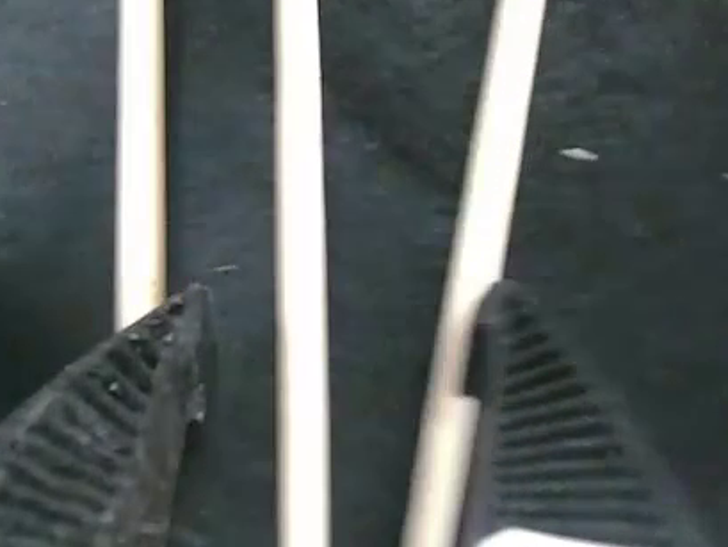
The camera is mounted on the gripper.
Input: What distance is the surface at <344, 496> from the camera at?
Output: I'd say 5.4 in.
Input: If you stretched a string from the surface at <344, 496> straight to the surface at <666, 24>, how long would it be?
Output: Around 3.7 in.
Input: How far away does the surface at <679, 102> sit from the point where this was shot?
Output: Roughly 5.3 in.
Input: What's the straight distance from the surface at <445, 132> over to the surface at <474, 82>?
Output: Estimated: 0.4 in.
